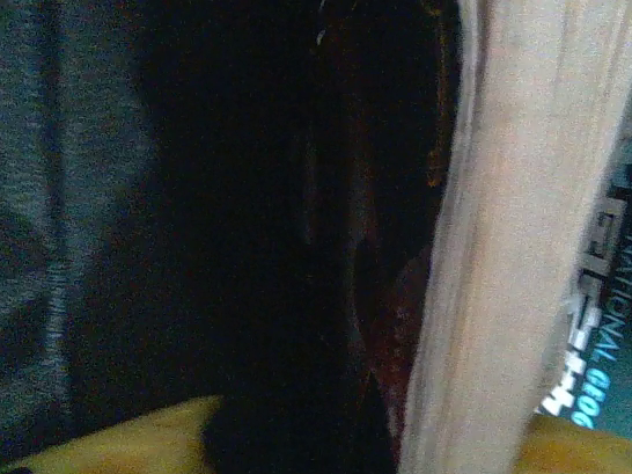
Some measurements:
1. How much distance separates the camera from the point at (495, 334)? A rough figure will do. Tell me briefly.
The depth is 58 mm.
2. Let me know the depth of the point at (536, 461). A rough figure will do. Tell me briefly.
I'd estimate 66 mm.
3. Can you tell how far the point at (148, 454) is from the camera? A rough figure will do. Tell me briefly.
68 mm, roughly.
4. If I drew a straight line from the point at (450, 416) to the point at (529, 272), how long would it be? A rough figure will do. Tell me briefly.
It comes to 23 mm.
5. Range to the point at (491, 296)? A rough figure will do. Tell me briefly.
The depth is 57 mm.
